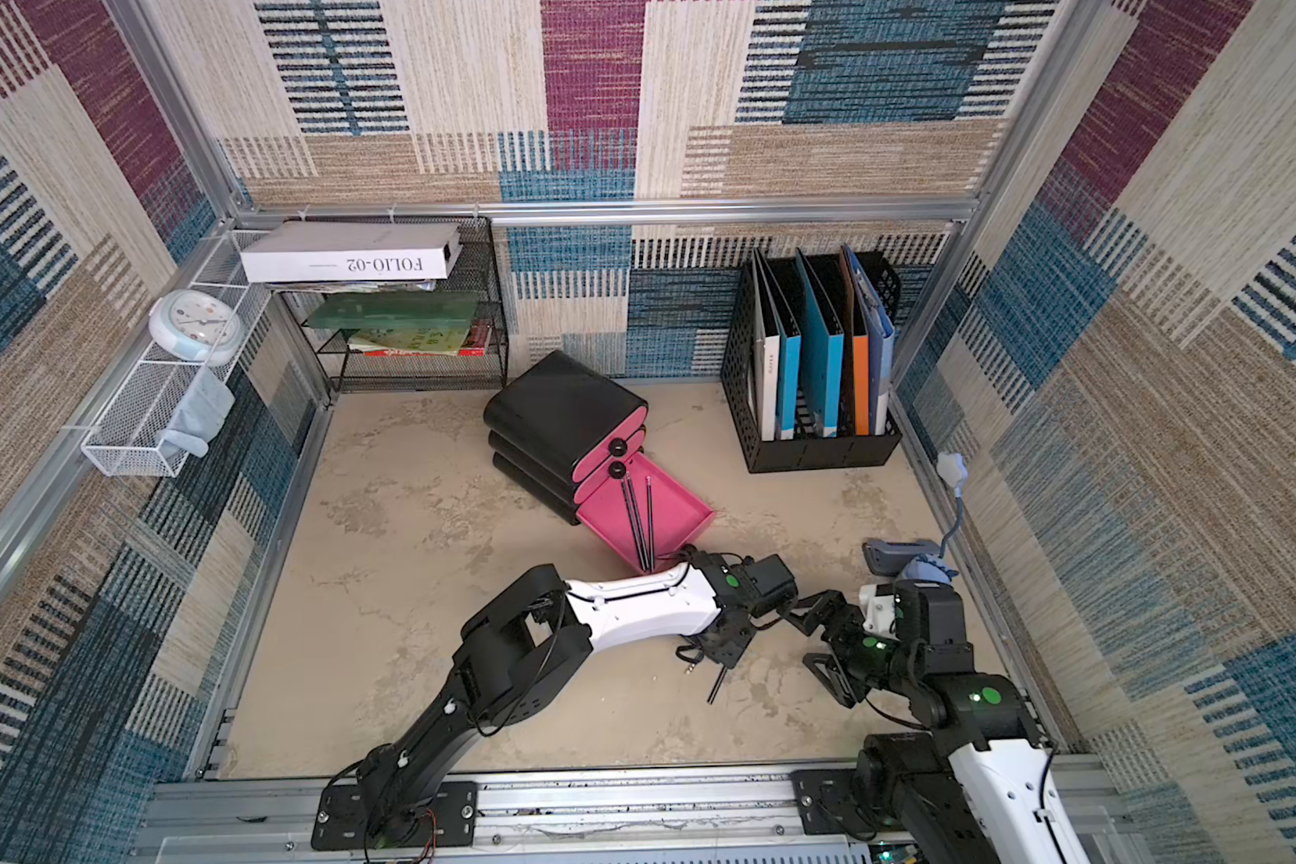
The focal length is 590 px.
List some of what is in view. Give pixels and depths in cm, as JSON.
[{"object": "pink bottom drawer", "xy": [679, 512], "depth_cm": 101.9}, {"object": "black pink drawer unit", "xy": [578, 453], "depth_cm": 88.6}, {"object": "pink middle drawer", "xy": [597, 476], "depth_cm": 94.8}, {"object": "pink top drawer", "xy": [617, 436], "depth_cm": 92.9}, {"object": "green book", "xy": [347, 313], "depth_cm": 100.0}, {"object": "orange binder", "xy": [855, 364], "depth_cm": 91.6}]
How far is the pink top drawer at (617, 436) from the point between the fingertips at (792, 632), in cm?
37.3
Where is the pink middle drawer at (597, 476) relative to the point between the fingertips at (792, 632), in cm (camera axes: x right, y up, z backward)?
-25.8, 20.0, -15.3
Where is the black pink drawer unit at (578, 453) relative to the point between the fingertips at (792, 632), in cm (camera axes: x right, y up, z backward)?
-28.9, 23.8, -9.0
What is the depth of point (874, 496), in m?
1.05
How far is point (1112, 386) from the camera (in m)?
0.74
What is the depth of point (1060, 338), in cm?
82.5
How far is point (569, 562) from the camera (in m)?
0.97
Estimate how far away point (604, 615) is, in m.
0.54
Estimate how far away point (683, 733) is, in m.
0.81
